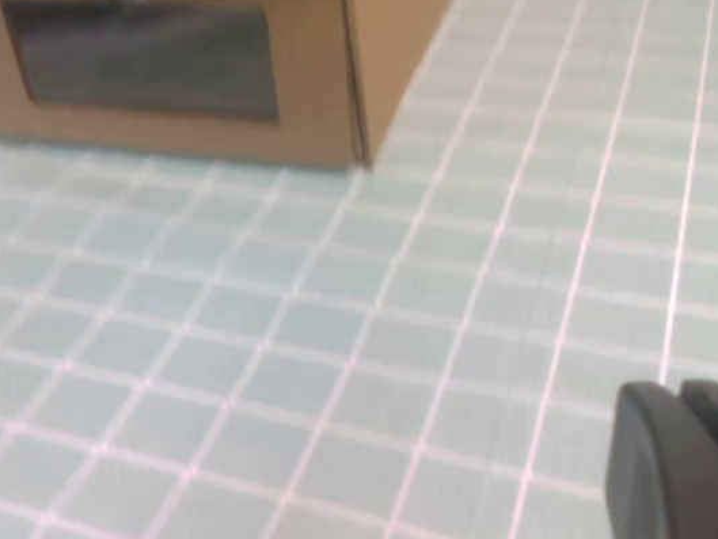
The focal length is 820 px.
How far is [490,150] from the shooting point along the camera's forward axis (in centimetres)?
53.4

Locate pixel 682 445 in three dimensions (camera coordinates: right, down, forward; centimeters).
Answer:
(3.3, 1.8, 8.5)

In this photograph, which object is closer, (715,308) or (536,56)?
(715,308)

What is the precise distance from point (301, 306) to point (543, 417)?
0.471 ft

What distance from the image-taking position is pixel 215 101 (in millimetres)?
524

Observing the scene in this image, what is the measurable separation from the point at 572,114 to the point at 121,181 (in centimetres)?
30.5

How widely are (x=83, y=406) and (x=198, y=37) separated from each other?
0.230 m

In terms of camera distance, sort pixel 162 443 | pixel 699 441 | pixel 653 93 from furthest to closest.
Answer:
1. pixel 653 93
2. pixel 162 443
3. pixel 699 441

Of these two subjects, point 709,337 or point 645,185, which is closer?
point 709,337

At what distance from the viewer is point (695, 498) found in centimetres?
6.8

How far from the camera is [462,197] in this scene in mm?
500

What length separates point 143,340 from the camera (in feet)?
1.436

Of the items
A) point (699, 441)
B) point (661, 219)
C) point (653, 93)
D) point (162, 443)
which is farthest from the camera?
point (653, 93)

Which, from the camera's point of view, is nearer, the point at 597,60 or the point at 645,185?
the point at 645,185

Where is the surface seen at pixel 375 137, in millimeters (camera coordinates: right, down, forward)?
(11, -86, 534)

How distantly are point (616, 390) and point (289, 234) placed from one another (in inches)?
8.29

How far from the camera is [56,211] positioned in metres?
0.535

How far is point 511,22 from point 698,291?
0.323 metres

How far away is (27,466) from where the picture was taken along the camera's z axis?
383mm

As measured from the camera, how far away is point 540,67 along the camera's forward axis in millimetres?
604

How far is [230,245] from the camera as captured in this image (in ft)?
1.609

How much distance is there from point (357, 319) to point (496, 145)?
17.5 cm

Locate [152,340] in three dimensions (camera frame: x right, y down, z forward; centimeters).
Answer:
(-11.0, 3.8, 43.7)
